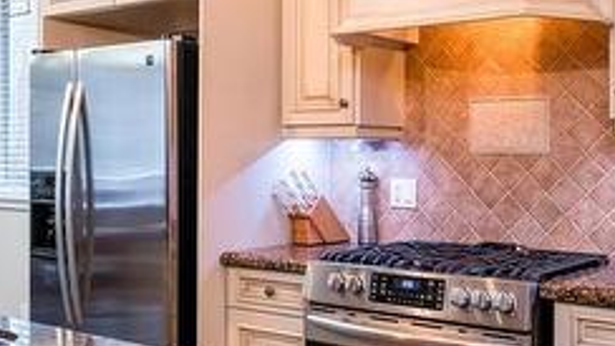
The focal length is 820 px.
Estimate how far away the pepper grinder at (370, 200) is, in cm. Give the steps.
Edges: (369, 166), (367, 244)
True span ~ 31.0 cm
Span in pixels = sqrt((369 - 367)**2 + (244 - 166)**2) = 78 px
Distance = focal length * true span / span in pixels = 820 * 31.0 / 78 = 325.9 cm
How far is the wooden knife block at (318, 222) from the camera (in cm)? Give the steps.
Edges: (289, 233), (348, 234)
True span ~ 24.2 cm
Span in pixels = sqrt((348 - 289)**2 + (234 - 233)**2) = 59 px
Distance = focal length * true span / span in pixels = 820 * 24.2 / 59 = 336.3 cm
